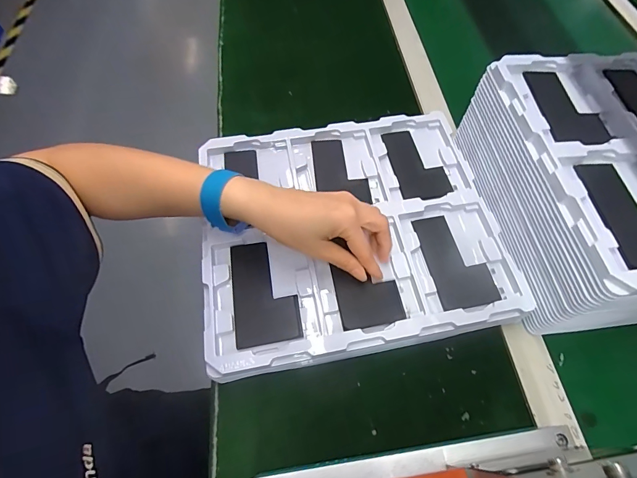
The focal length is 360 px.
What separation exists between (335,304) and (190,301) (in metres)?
0.333

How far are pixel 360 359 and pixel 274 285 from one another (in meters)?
0.114

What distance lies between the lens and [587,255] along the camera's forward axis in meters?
0.284

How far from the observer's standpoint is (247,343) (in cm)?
33.8

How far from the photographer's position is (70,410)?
0.728 ft

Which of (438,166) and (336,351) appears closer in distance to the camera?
(336,351)

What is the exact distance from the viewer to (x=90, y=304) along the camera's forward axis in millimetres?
539

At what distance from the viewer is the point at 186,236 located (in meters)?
0.563

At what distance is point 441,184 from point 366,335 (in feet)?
0.666

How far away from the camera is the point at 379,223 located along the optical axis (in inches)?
13.58

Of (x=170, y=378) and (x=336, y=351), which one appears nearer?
(x=336, y=351)

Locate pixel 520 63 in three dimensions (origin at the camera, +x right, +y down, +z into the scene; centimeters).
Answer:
(22.4, -19.4, 38.6)

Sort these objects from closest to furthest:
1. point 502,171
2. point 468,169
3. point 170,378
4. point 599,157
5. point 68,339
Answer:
point 68,339
point 599,157
point 502,171
point 468,169
point 170,378

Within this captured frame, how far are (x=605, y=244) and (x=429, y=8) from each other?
1491 millimetres

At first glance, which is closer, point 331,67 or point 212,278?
point 212,278

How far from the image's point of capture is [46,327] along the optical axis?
23.4cm

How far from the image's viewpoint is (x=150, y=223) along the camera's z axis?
539 mm

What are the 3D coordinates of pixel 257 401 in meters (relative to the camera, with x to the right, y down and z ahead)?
(-0.057, 0.154, 0.344)

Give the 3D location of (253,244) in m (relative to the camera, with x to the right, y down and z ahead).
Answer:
(-0.069, 0.006, 0.388)

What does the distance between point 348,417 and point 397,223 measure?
0.202 meters

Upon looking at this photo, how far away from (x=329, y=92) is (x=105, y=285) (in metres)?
0.469

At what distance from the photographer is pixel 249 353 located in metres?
0.328

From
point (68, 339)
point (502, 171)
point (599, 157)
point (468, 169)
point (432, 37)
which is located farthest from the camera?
point (432, 37)
